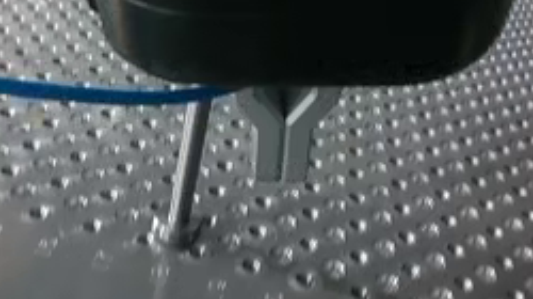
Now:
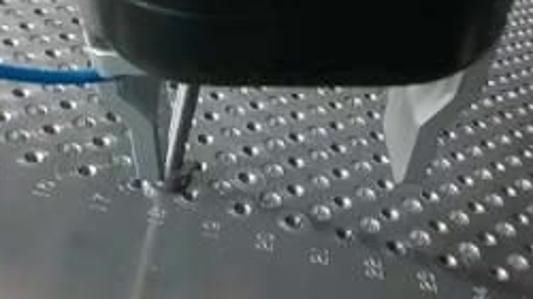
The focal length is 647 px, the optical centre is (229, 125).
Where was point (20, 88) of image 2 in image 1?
[30, 140]
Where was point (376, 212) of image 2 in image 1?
[395, 268]
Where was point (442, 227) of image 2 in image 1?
[467, 285]
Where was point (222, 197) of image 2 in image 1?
[231, 253]
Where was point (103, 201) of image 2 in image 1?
[105, 259]
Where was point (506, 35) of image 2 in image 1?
out of view
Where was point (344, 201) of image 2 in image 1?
[361, 256]
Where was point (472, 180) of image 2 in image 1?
[501, 232]
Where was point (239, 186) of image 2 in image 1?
[249, 241]
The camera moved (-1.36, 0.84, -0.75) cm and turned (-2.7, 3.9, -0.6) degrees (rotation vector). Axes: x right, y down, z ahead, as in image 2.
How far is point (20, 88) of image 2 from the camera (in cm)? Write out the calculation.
In image 1: (30, 140)
Lens distortion: small
Corrected for the turn = (30, 140) rotated by (2.7, -3.9, 0.6) degrees = (-19, 107)
Shift in x = -19 - 20 = -39 px
Pixels from centre = -19 - 229 = -248 px
Depth = (focal length × move right - pixels from centre × move ahead) / shift = (647 × (-1.36) - (-248) × (-0.75)) / (-39) = (-879.92 - 186) / (-39) = -1065.92 / (-39) = 27.3 cm
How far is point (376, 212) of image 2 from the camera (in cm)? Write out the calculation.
In image 1: (395, 268)
Lens distortion: small
Corrected for the turn = (395, 268) rotated by (2.7, -3.9, 0.6) degrees = (346, 236)
Shift in x = 346 - 376 = -30 px
Pixels from centre = 346 - 229 = 117 px
Depth = (focal length × move right - pixels from centre × move ahead) / shift = (647 × (-1.36) - 117 × (-0.75)) / (-30) = (-879.92 - (-87.75)) / (-30) = -792.17 / (-30) = 26.4 cm
